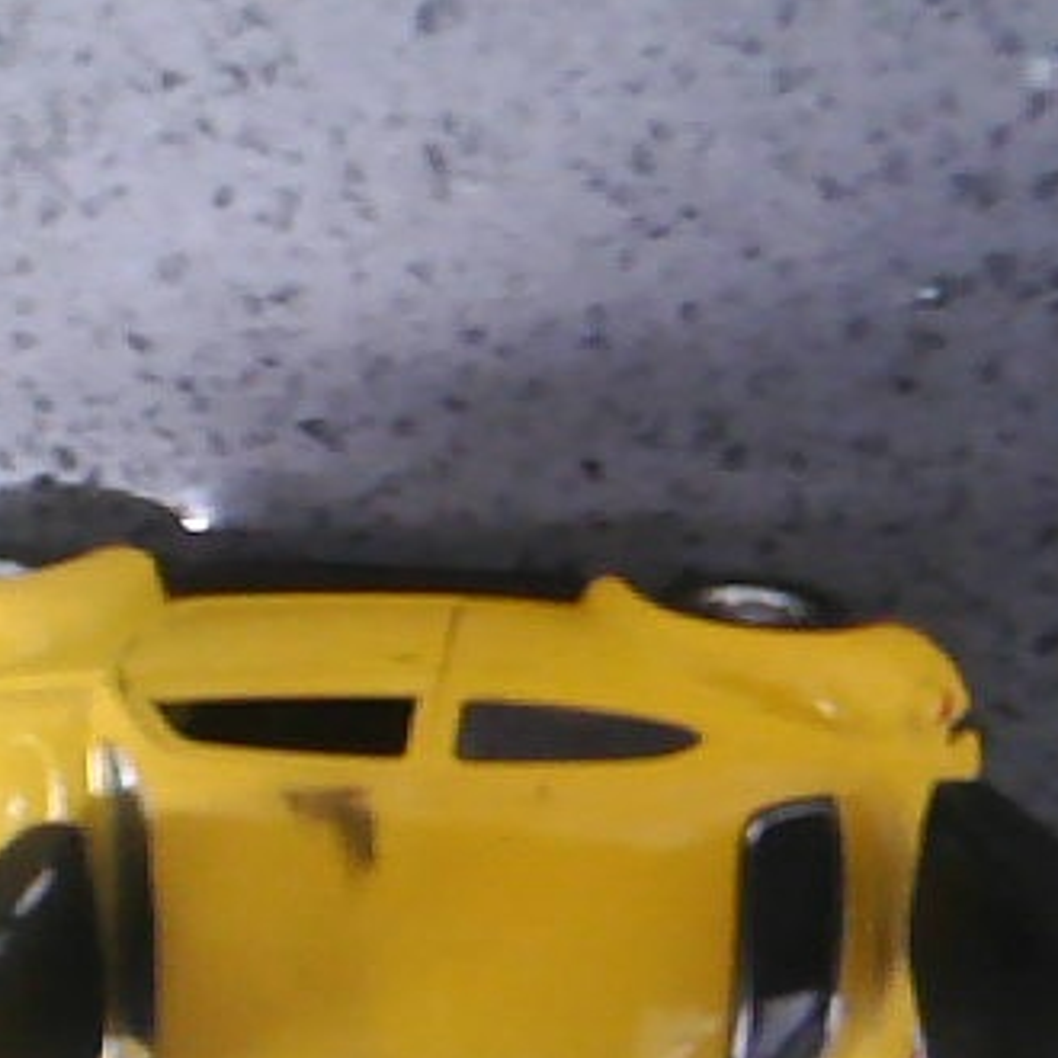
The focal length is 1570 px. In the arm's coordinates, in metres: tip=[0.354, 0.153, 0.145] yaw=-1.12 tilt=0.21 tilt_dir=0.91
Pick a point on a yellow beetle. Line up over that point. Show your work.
Yellow beetle: pixel (498, 889)
Going straight down, the gripper lands at: (533, 925)
Gap right in the picture ≈ -0.001 m
Gap up in the picture ≈ 0.006 m
Picture right, in the arm's axes = (cos(yaw), sin(yaw)) = (cos(-1.12), sin(-1.12)) = (0.436, -0.900)
Picture up, in the arm's axes = (-sin(yaw), cos(yaw)) = (0.900, 0.436)
Move = gap right · picture right + gap up · picture up = -0.001 · (0.436, -0.900) + 0.006 · (0.900, 0.436) = (0.005, 0.004) m
Target = tip + move = (0.354, 0.153) + (0.005, 0.004) = (0.359, 0.157) m
Distance to move = √(0.005² + 0.004²) = 0.006 m
Lined up already (within 0.02 m)? 0.006 < 0.02, so yes
